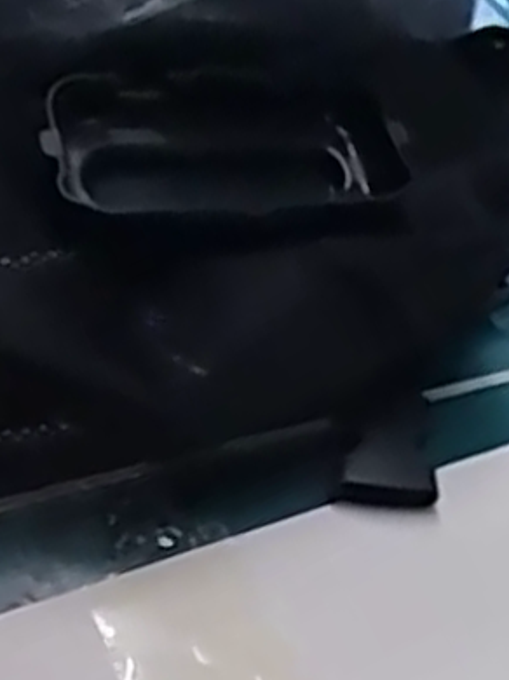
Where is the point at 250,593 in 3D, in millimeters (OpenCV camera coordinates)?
(-1, 70, 336)

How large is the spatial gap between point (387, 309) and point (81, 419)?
10.2 cm

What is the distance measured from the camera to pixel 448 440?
1.249 ft

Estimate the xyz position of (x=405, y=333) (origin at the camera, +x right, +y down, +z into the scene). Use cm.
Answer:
(4.7, -0.2, 38.7)

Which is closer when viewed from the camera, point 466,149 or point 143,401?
point 143,401

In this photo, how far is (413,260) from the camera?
379 millimetres

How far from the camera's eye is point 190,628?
0.324 metres

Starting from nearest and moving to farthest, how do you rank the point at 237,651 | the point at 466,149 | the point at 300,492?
the point at 237,651
the point at 300,492
the point at 466,149

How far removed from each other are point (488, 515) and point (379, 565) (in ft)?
0.126

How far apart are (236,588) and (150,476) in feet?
0.138

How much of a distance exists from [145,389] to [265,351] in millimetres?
40

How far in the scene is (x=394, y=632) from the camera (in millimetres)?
332

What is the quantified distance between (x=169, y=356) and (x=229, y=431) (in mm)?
34

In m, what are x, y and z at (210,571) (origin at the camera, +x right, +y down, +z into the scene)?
(-0.012, 0.065, 0.339)

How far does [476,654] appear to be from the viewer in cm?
32.9

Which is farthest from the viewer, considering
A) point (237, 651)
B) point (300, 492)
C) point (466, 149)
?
point (466, 149)

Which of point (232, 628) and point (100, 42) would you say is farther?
point (100, 42)

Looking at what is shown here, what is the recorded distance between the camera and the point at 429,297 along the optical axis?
1.274 feet

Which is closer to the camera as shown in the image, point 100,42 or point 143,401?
point 143,401

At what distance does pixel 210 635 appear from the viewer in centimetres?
32.4

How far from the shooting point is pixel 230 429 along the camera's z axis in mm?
369

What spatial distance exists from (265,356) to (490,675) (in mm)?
111

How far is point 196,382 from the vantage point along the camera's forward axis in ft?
1.170
